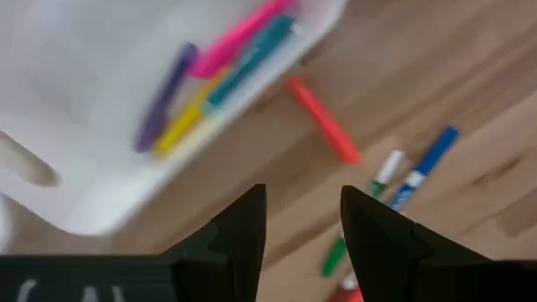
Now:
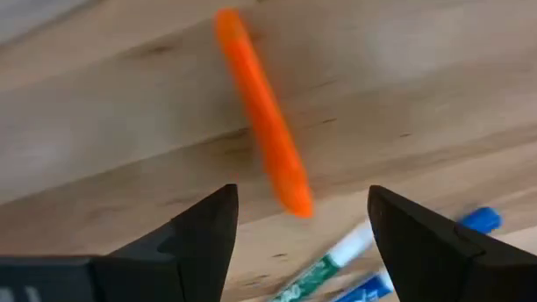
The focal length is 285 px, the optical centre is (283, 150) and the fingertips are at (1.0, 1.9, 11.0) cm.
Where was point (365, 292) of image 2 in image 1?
[402, 193]
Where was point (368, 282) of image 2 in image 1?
[403, 187]
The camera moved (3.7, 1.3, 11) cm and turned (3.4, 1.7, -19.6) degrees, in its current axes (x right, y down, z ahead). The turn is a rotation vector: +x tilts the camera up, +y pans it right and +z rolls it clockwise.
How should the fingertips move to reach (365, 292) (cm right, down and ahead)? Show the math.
Match in image 1: (402, 193)
Lens distortion: small
With the camera's turn undone = (402, 193) rotated by (-3.4, -1.7, 19.6) degrees = (370, 246)
Disparity in y = 246 - 292 = -46 px
Pixels from centre = 246 - 150 = 96 px
Depth = (focal length × move down - pixels from centre × move ahead) / disparity = (285 × 1.3 - 96 × 11) / (-46) = (370.5 - 1056) / (-46) = -685.5 / (-46) = 14.9 cm
Right of the camera ≈ 4.4 cm
Down from the camera ≈ 7.5 cm
Offset = (right, down, depth) - fingertips = (4.4, 7.5, 14.9) - (1.0, 1.9, 11.0) = (3.4, 5.6, 3.9) cm
Between the fingers? no
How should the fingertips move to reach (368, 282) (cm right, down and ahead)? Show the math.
Match in image 1: (403, 187)
Lens distortion: small
With the camera's turn undone = (403, 187) rotated by (-3.4, -1.7, 19.6) degrees = (373, 240)
Disparity in y = 240 - 282 = -42 px
Pixels from centre = 240 - 150 = 90 px
Depth = (focal length × move down - pixels from centre × move ahead) / disparity = (285 × 1.3 - 90 × 11) / (-42) = (370.5 - 990) / (-42) = -619.5 / (-42) = 14.8 cm
Right of the camera = (x - centre x) × depth / focal length = (368 - 283) × 14.8 / 285 = 4.4 cm
Down from the camera = (y - centre y) × depth / focal length = (282 - 150) × 14.8 / 285 = 6.9 cm
Offset = (right, down, depth) - fingertips = (4.4, 6.9, 14.8) - (1.0, 1.9, 11.0) = (3.4, 5.0, 3.8) cm
Between the fingers? no
